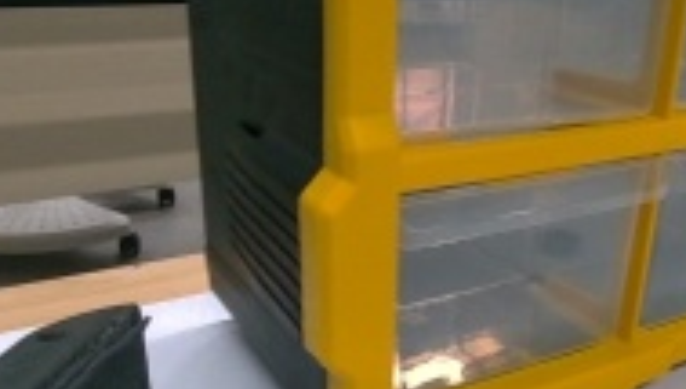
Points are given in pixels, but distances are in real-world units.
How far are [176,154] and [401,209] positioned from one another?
1.310 meters

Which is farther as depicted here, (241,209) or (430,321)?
(241,209)

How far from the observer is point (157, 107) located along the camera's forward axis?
4.797 feet

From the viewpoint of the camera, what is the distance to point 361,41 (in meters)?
0.216

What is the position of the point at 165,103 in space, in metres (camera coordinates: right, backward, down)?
(-0.309, -1.468, -0.155)

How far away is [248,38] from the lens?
0.281 metres

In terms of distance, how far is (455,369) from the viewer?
0.286 metres

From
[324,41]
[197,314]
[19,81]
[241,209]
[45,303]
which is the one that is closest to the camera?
[324,41]

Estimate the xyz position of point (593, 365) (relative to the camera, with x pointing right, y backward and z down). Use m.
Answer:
(0.101, -0.304, 0.068)

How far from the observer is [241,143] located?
0.302 m

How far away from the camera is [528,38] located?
253 millimetres

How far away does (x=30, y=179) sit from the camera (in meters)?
1.391

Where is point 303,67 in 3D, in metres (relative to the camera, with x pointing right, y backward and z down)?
(-0.011, -0.243, -0.037)

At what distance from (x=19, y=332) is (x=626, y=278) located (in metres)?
0.277

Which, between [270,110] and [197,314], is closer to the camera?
[270,110]

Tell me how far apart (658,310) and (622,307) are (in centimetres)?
3.0

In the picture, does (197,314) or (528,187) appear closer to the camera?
(528,187)

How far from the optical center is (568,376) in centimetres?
29.7

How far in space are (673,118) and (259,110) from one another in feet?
0.495

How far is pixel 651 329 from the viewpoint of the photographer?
329 millimetres

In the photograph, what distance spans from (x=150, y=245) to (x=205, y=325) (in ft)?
4.661

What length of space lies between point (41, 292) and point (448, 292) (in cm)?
27.4

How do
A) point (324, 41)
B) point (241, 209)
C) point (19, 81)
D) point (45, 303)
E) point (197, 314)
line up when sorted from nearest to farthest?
1. point (324, 41)
2. point (241, 209)
3. point (197, 314)
4. point (45, 303)
5. point (19, 81)
